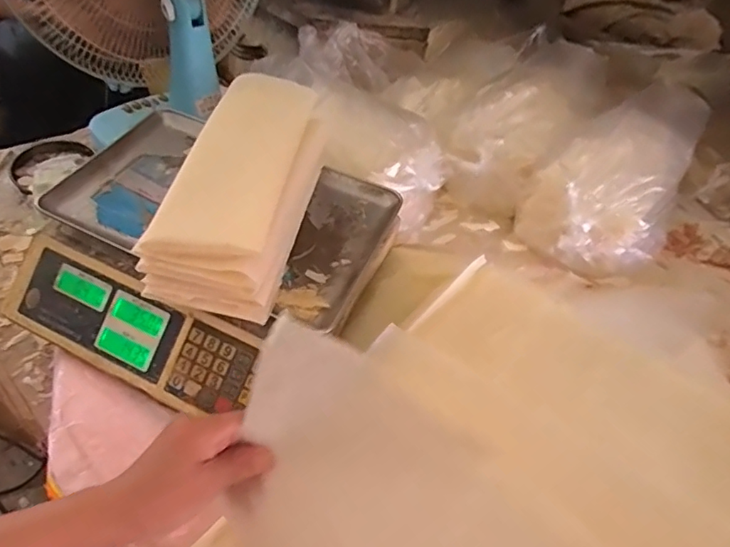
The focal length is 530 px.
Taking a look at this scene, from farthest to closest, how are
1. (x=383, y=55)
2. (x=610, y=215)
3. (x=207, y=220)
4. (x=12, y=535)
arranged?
(x=383, y=55)
(x=610, y=215)
(x=207, y=220)
(x=12, y=535)

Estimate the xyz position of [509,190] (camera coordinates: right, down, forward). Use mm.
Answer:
(194, -114, 778)

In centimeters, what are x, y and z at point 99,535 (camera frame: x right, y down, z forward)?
(-16.8, 16.6, 31.0)

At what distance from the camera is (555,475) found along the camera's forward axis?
49.4cm

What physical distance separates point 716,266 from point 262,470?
699mm

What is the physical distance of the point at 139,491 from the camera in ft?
1.053

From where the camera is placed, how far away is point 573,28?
1652 millimetres

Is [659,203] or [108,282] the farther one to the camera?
[659,203]

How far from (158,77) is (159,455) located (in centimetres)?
78.0

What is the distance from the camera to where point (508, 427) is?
1.705 feet

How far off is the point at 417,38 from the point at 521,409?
742 mm

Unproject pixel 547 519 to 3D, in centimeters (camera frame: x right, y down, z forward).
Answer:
(15.0, 20.7, 46.3)

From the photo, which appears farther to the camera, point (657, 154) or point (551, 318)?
point (657, 154)

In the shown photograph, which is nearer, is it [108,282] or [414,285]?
[108,282]

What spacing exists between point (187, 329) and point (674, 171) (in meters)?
0.621

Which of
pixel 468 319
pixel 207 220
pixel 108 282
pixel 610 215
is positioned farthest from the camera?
pixel 610 215

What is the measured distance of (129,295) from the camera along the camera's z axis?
51.5 centimetres

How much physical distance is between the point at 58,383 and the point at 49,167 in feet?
1.564

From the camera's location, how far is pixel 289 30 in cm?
93.3

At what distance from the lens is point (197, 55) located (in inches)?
30.43

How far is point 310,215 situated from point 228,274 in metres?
0.188

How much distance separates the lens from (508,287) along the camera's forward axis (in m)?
0.644

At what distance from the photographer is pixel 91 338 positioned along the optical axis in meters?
0.513
